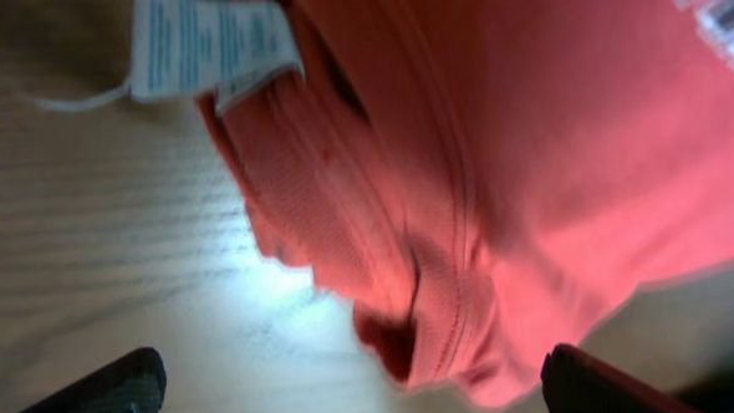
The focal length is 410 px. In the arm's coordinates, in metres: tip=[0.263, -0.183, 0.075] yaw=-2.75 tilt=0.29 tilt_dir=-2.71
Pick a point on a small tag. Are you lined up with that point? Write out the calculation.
Small tag: at (218, 45)
Going straight down, the gripper lands at: (295, 219)
Offset right in the picture: about -0.022 m
Offset up in the picture: about 0.068 m
Picture right, in the arm's axes = (cos(yaw), sin(yaw)) = (cos(-2.75), sin(-2.75)) = (-0.924, -0.382)
Picture up, in the arm's axes = (-sin(yaw), cos(yaw)) = (0.382, -0.924)
Move = offset right * picture right + offset up * picture up = -0.022 * (-0.924, -0.382) + 0.068 * (0.382, -0.924) = (0.046, -0.054) m
New position = tip + move = (0.263, -0.183) + (0.046, -0.054) = (0.309, -0.237) m
Distance to move = sqrt(0.046^2 + (-0.054)^2) = 0.071 m
Lined up (within 0.02 m)? 0.071 >= 0.02, so no
